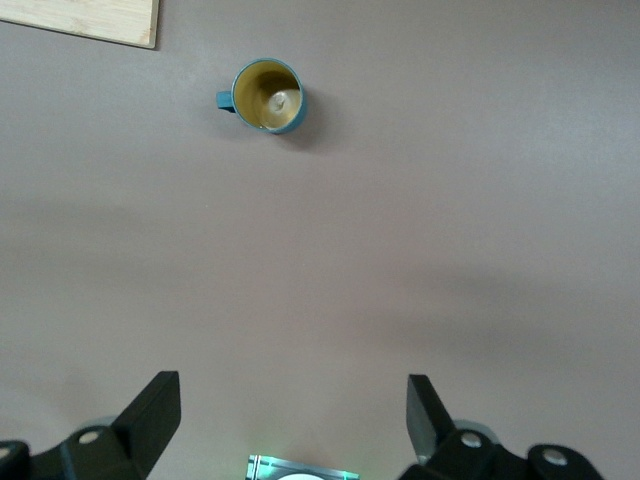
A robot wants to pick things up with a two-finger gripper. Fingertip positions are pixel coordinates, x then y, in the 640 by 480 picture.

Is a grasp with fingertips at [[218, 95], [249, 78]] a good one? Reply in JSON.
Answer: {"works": false, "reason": "finger_hits_object"}

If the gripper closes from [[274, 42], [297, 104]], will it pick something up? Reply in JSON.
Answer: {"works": true}

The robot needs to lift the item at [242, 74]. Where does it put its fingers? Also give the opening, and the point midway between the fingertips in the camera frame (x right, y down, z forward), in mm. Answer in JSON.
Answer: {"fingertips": [[229, 96], [295, 65]], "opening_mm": 90, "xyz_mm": [-73, -195, 468]}

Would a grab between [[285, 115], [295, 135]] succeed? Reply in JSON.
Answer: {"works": true}

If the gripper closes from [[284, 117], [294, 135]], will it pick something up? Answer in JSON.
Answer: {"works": true}

